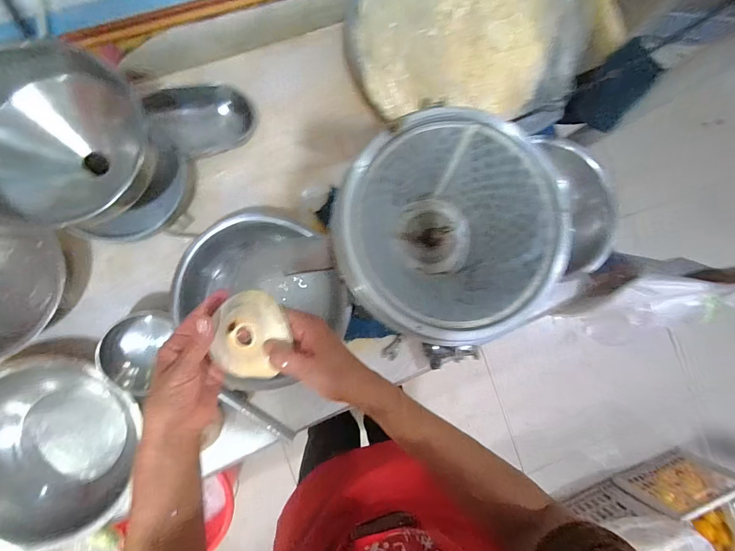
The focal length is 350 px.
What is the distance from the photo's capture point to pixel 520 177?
370 millimetres

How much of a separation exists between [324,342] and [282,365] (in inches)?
1.81

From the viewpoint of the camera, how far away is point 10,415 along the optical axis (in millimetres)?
626

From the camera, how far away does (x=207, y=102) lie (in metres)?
0.68

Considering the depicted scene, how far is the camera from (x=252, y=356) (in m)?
0.35

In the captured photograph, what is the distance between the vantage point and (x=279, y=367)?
1.091 feet

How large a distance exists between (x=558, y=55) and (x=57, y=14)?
35.09 inches

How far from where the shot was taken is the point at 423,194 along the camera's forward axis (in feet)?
1.38

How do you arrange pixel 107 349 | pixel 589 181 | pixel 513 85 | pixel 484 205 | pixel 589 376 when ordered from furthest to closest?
pixel 589 376
pixel 589 181
pixel 513 85
pixel 107 349
pixel 484 205

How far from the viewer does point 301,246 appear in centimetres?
42.4

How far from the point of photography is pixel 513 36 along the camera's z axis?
24.73 inches

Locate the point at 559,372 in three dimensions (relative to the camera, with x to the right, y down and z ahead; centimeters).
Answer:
(77.2, 39.1, 139.0)

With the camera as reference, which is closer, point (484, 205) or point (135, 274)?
point (484, 205)

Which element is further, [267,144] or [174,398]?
[267,144]

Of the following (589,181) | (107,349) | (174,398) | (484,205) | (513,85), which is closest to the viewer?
(174,398)

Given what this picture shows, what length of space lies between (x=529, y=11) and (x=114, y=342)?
0.96 meters

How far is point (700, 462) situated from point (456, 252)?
1521 mm

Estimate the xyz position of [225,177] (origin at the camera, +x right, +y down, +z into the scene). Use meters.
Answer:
(-0.302, -0.209, 0.736)

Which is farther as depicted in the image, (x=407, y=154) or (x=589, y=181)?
(x=589, y=181)

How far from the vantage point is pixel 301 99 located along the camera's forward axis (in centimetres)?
74.4

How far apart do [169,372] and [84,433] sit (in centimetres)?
53.8

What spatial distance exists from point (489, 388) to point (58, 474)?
1.23 m

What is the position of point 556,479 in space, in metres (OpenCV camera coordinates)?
(0.790, 0.855, 1.445)
